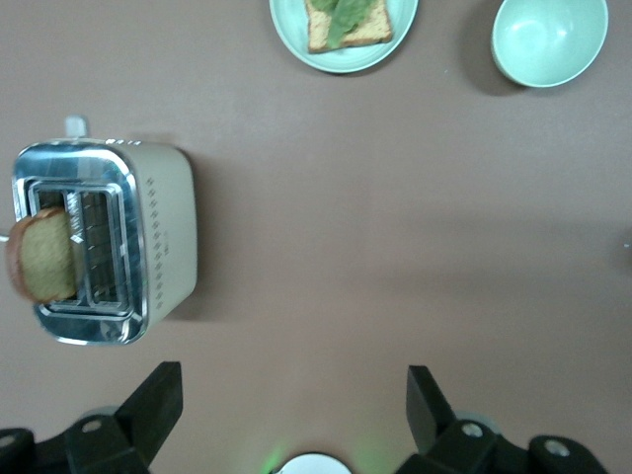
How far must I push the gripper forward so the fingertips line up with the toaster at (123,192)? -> Approx. 27.3 centimeters
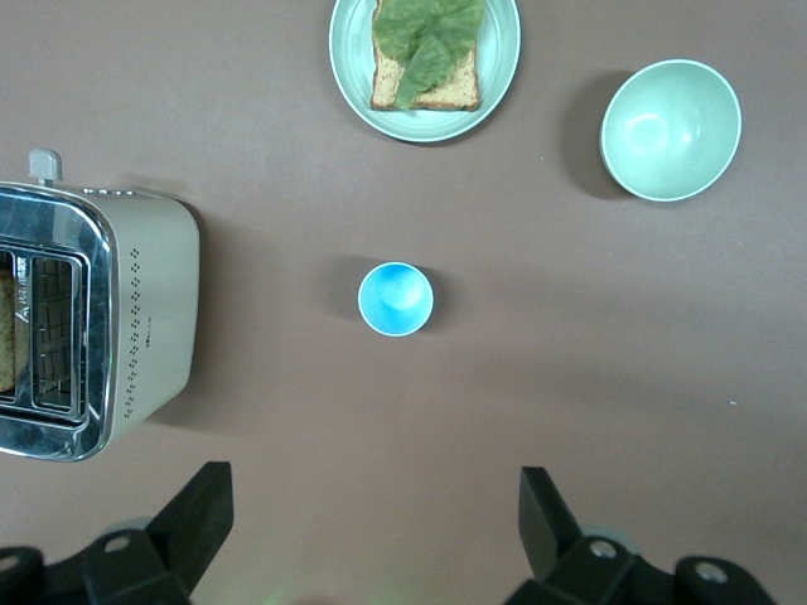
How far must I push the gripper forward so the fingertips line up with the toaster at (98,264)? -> Approx. 25.2 centimeters
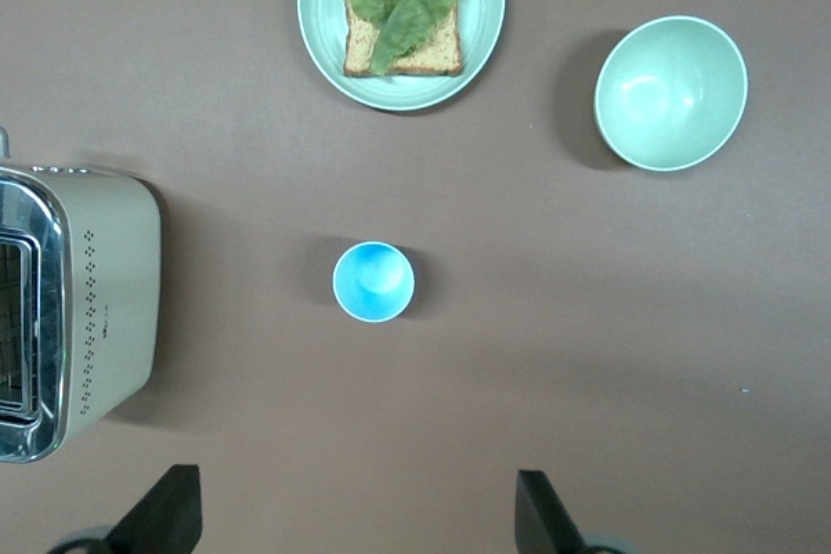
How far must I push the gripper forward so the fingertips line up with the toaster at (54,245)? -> Approx. 25.7 centimeters
